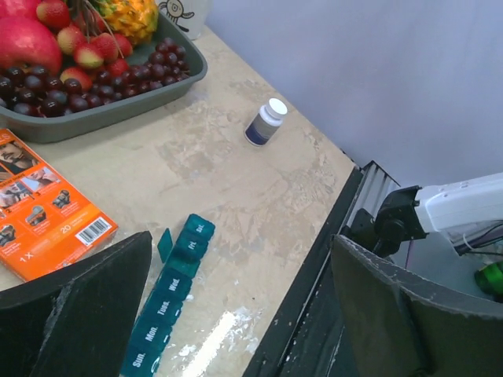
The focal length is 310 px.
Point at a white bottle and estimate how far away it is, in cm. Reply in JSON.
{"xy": [265, 122], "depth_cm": 55.3}
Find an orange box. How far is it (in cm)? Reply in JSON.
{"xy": [43, 209], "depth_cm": 32.7}
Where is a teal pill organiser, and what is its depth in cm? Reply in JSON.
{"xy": [169, 302], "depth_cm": 34.2}
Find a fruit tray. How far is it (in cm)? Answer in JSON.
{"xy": [118, 110], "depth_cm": 42.0}
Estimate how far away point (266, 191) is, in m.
0.547
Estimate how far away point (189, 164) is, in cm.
49.3
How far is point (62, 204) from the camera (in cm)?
33.9
